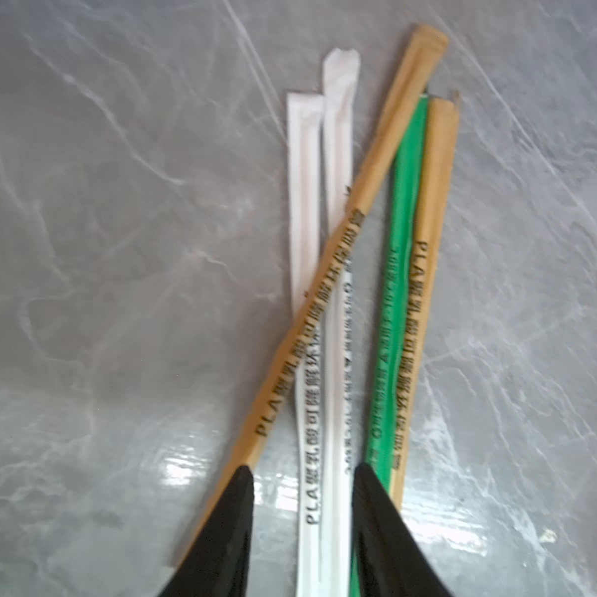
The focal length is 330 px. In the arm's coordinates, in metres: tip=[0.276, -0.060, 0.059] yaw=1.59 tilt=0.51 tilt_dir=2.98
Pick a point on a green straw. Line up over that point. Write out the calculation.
Green straw: pixel (407, 166)
Spot straight below the gripper: (298, 427)
Error right in the image ≈ 0.046 m
Error up in the image ≈ 0.102 m
Image right, in the arm's axes = (cos(yaw), sin(yaw)) = (cos(1.59), sin(1.59)) = (-0.019, 1.000)
Image up, in the arm's axes = (-sin(yaw), cos(yaw)) = (-1.000, -0.019)
Move = error right · image right + error up · image up = 0.046 · (-0.019, 1.000) + 0.102 · (-1.000, -0.019) = (-0.103, 0.044) m
Goal = tip + move = (0.276, -0.060) + (-0.103, 0.044) = (0.173, -0.016) m
Length of the move = √((-0.103)² + 0.044²) = 0.112 m
Lined up before the move (within 0.02 m)? 0.112 ≥ 0.02, so no
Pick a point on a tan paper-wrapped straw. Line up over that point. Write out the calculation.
Tan paper-wrapped straw: pixel (443, 110)
Spot straight below the gripper: (298, 427)
Error right in the image ≈ 0.061 m
Error up in the image ≈ 0.125 m
Image right, in the arm's axes = (cos(yaw), sin(yaw)) = (cos(1.59), sin(1.59)) = (-0.019, 1.000)
Image up, in the arm's axes = (-sin(yaw), cos(yaw)) = (-1.000, -0.019)
Move = error right · image right + error up · image up = 0.061 · (-0.019, 1.000) + 0.125 · (-1.000, -0.019) = (-0.126, 0.059) m
Goal = tip + move = (0.276, -0.060) + (-0.126, 0.059) = (0.150, -0.001) m
Length of the move = √((-0.126)² + 0.059²) = 0.139 m
Lined up before the move (within 0.02 m)? 0.139 ≥ 0.02, so no
